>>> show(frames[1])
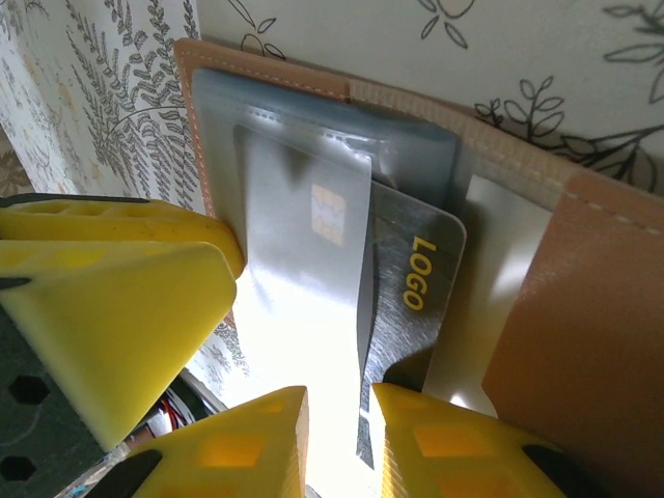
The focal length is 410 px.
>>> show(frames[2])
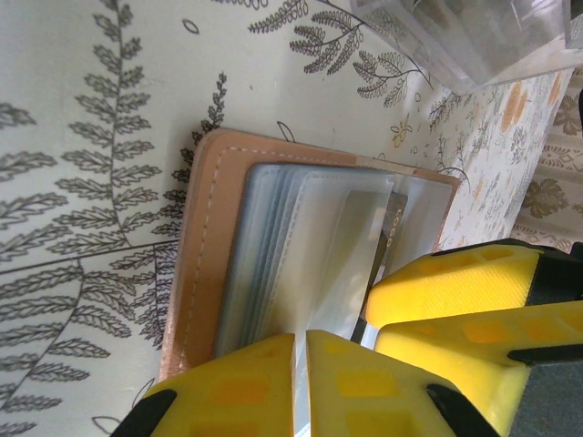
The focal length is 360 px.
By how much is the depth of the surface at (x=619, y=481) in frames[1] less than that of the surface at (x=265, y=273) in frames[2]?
0.023 m
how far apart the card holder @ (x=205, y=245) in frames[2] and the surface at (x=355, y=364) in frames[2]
0.039 m
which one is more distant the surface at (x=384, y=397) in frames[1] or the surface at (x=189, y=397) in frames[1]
The surface at (x=189, y=397) in frames[1]
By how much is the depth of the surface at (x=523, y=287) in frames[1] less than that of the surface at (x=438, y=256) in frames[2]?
0.084 m
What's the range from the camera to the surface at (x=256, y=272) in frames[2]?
0.083 m
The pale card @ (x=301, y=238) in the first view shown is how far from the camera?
0.094 m
